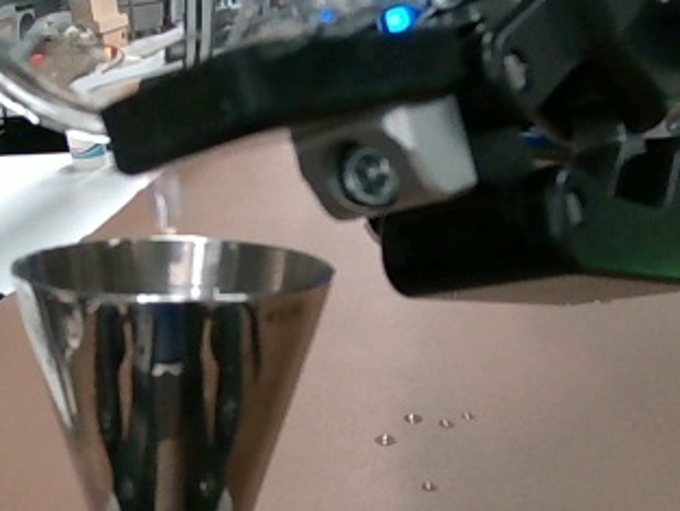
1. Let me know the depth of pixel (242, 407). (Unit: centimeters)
Roughly 11.3 cm from the viewpoint.
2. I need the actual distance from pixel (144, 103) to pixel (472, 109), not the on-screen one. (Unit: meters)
roughly 0.056 m
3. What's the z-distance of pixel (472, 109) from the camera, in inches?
The camera is 5.8 in from pixel (472, 109).
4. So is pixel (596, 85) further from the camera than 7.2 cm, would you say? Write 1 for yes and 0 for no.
1
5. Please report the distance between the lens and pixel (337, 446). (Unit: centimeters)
Roughly 46.3 cm from the viewpoint.
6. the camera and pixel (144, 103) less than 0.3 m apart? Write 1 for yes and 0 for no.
1
